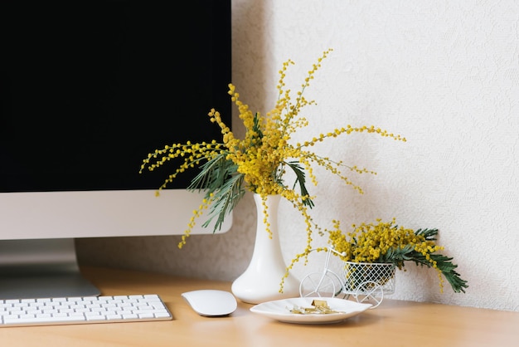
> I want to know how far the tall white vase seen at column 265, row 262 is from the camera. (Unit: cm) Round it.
Depth: 163 cm.
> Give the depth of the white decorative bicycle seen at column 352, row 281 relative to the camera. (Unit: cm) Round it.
Approximately 159 cm.
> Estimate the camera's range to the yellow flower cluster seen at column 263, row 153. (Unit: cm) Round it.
Depth: 160 cm.
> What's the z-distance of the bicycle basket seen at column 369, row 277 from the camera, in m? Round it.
The bicycle basket seen at column 369, row 277 sits about 1.58 m away.
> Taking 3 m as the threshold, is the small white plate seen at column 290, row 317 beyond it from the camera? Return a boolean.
false
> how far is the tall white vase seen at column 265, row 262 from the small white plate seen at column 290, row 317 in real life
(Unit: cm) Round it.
19 cm
